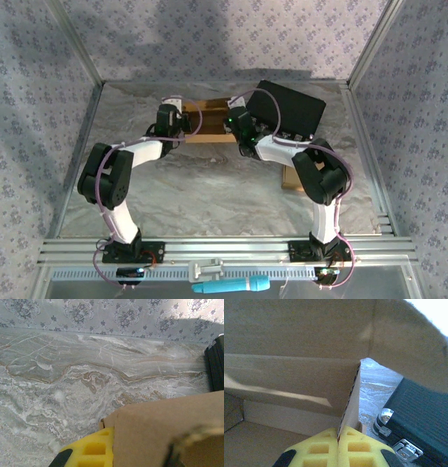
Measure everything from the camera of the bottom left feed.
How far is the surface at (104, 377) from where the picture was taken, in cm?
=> 26.3
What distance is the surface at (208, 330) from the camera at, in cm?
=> 41.3
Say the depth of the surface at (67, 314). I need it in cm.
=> 31.3
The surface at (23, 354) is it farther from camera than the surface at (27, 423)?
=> Yes
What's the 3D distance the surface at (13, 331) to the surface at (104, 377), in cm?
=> 22.2
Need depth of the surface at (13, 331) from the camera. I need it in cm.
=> 28.9
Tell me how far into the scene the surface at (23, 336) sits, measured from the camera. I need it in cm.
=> 28.5
